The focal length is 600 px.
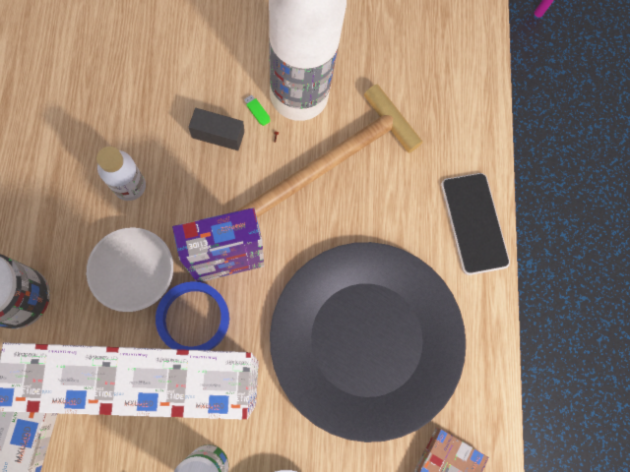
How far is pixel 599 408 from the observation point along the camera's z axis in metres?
1.593

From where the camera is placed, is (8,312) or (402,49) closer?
(8,312)

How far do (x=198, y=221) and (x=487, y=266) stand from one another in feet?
1.377

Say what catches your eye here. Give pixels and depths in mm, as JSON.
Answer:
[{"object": "plug", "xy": [257, 110], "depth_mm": 884}, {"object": "bottle", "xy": [120, 173], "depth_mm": 765}, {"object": "hammer", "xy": [343, 150], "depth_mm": 861}, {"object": "box", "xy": [127, 381], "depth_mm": 521}]

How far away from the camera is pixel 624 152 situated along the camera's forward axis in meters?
1.772

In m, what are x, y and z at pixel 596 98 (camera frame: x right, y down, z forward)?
(0.845, -0.413, 1.808)

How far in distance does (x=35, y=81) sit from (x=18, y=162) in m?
0.127

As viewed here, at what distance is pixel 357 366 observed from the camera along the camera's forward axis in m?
0.813

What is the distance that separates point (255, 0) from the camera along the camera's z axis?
936mm

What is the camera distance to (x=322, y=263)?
830 millimetres

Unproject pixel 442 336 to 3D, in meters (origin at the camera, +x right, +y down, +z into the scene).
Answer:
(0.174, 0.138, 0.822)

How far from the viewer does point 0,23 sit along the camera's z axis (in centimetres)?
89.8

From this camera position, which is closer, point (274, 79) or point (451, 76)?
point (274, 79)

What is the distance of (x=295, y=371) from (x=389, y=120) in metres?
0.381

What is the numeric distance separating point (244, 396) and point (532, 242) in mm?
1349

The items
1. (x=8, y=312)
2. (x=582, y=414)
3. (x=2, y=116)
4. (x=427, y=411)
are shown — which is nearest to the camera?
(x=8, y=312)

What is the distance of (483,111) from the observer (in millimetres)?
918

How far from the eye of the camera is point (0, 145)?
855mm
